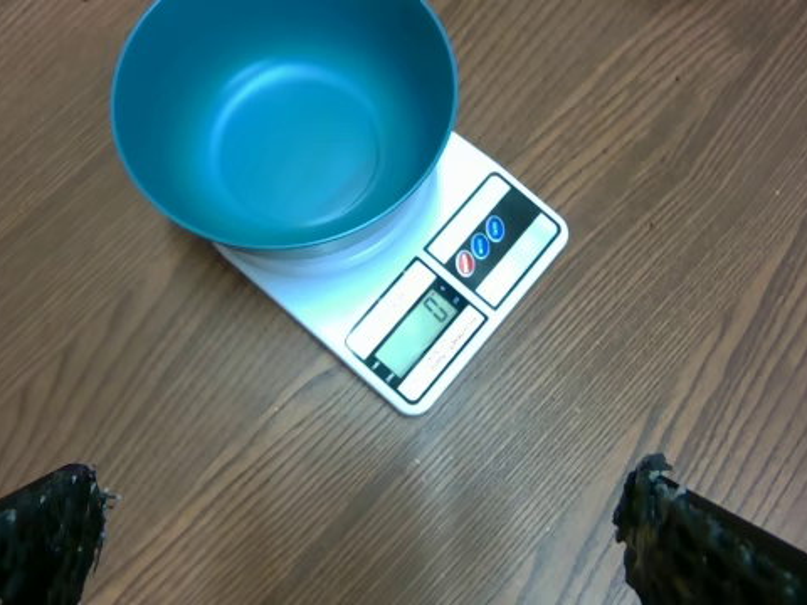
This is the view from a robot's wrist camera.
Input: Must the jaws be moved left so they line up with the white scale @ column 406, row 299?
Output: No
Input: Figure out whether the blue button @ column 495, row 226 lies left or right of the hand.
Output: Right
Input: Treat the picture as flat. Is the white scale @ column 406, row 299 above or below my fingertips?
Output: Above
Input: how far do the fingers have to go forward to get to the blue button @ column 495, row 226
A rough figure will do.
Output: 10 in
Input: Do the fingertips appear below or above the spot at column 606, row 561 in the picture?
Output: Above
